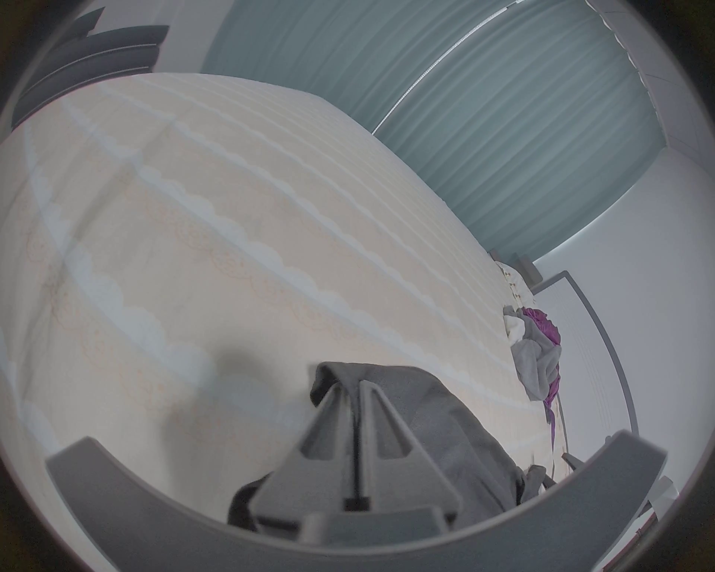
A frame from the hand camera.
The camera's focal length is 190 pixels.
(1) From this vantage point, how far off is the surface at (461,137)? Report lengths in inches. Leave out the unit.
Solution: 37.4
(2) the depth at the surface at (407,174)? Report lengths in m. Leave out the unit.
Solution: 0.700
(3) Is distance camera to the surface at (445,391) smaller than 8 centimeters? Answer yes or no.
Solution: No
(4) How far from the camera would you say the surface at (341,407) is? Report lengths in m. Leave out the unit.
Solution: 0.069
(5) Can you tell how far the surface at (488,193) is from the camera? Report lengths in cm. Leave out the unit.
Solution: 115.0
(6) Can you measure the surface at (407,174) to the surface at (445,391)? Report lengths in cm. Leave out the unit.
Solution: 78.4
